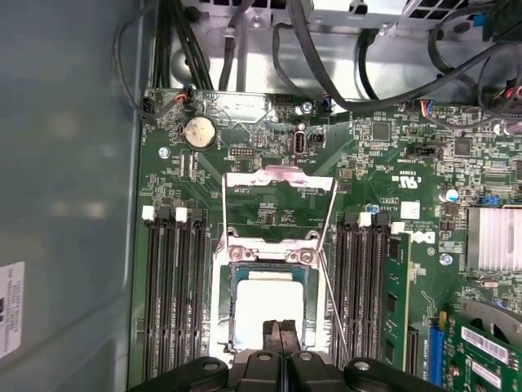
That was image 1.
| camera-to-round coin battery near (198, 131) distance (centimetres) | 21.1 |
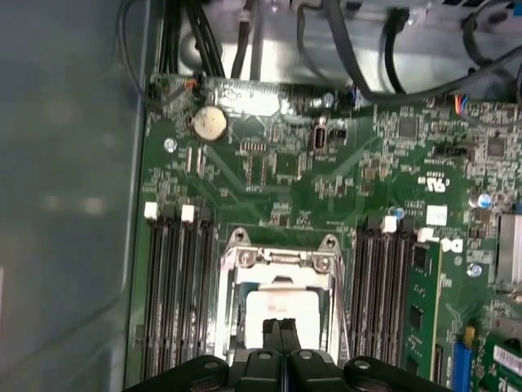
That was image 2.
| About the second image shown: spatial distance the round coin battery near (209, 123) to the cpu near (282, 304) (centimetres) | 11.5 |
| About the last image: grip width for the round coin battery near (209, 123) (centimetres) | 2.0 |
